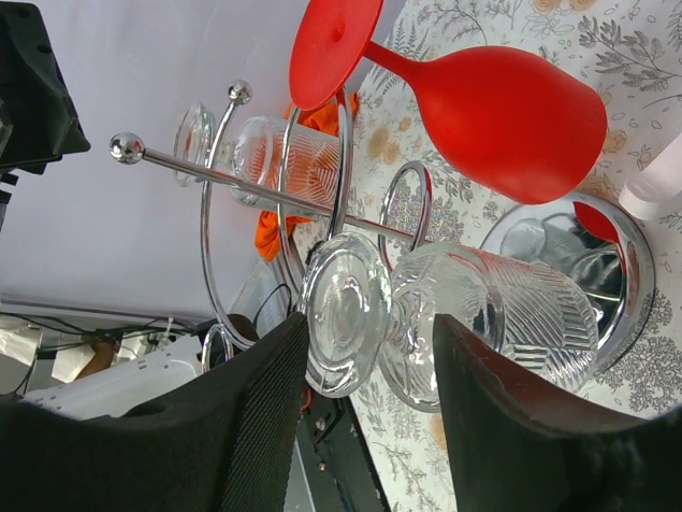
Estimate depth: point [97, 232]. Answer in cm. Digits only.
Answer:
76.4
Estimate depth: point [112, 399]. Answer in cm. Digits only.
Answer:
51.8
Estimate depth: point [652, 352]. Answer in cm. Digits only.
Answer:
28.2
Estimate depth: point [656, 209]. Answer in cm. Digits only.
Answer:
27.6
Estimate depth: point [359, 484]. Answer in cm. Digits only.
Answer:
50.1
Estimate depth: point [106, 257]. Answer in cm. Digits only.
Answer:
79.7
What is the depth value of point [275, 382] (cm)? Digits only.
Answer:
9.7
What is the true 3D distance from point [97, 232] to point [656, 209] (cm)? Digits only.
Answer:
76.1
